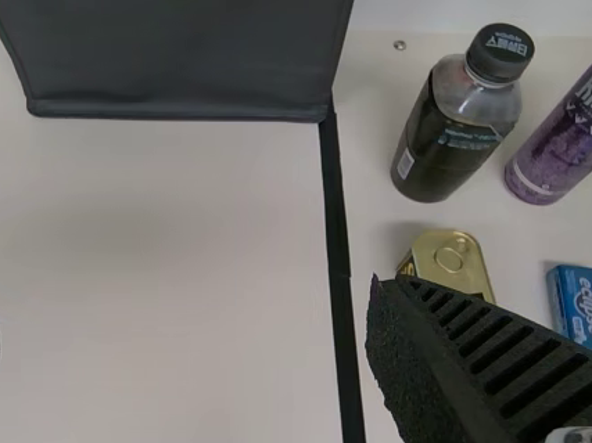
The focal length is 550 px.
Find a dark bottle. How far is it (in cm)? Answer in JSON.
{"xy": [458, 114], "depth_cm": 39.9}
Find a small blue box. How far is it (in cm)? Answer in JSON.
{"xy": [582, 309], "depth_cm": 44.2}
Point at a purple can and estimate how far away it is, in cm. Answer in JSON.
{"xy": [588, 119], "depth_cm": 40.4}
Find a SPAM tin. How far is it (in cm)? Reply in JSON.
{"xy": [449, 262], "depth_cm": 43.0}
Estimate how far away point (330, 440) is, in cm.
41.6
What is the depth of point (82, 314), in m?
0.455
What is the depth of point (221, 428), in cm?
41.8
